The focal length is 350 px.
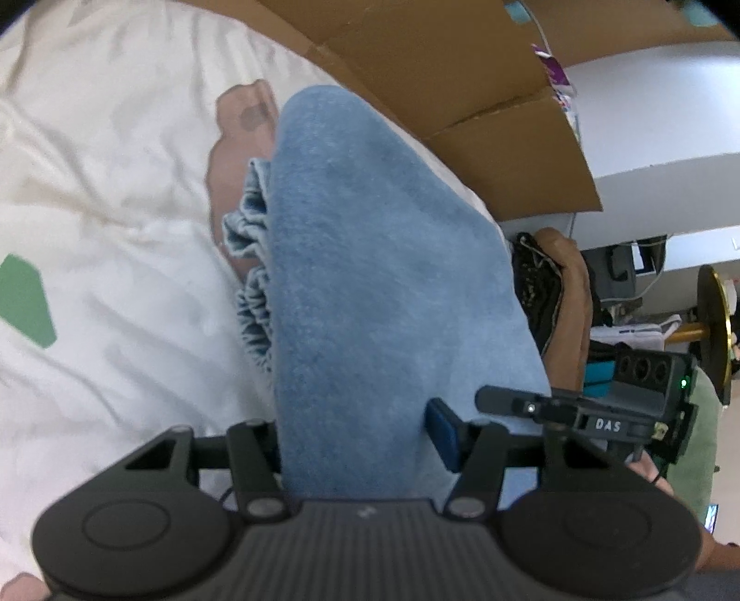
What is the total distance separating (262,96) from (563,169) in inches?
16.74

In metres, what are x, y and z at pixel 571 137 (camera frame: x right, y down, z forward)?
(0.273, -0.251, 0.364)

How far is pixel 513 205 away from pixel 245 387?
1.661 feet

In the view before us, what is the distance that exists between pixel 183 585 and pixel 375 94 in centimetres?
48.7

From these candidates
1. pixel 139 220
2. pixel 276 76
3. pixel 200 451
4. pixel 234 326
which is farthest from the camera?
pixel 276 76

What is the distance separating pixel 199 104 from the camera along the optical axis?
18.1 cm

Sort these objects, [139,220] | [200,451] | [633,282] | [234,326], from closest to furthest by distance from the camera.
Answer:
[200,451] → [139,220] → [234,326] → [633,282]

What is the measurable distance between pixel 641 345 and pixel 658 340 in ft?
0.154

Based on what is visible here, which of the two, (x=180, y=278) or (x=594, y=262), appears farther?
(x=594, y=262)

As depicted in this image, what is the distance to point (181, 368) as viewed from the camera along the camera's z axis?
0.537 feet

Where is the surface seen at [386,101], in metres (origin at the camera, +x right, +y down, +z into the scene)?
(0.019, -0.292, 0.391)

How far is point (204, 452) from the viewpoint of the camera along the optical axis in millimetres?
83

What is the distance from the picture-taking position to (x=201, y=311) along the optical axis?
0.178 metres

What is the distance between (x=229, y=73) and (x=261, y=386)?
0.778 ft

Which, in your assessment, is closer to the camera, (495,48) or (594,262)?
(495,48)

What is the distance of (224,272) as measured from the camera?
7.54 inches

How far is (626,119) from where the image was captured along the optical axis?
1.351 ft

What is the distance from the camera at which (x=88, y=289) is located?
12.8 centimetres

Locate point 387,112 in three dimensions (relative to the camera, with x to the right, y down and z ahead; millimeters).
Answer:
(20, -274, 393)

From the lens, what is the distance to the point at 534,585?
0.115ft

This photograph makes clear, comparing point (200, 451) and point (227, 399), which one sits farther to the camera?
point (227, 399)

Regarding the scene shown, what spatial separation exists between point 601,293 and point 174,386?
1.148 metres

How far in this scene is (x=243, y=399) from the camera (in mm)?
189
